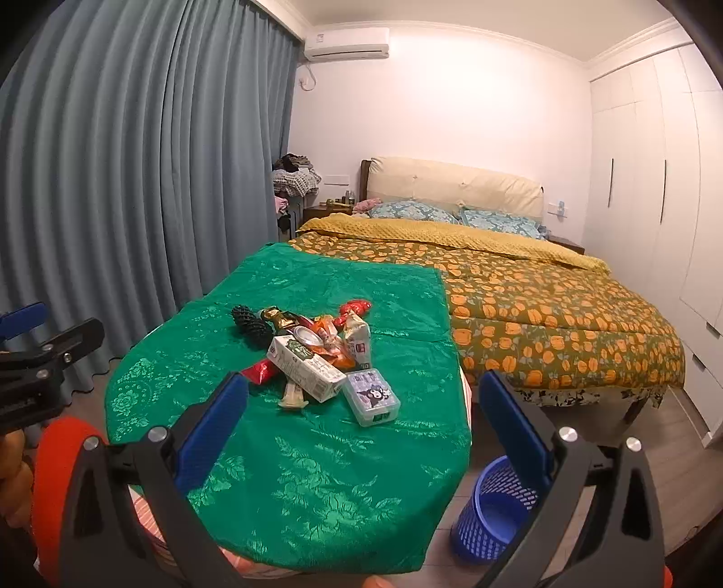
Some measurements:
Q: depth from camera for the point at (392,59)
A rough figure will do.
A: 197 centimeters
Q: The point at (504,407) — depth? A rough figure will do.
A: 9 centimeters
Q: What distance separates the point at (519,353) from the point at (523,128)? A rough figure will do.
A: 246 centimeters
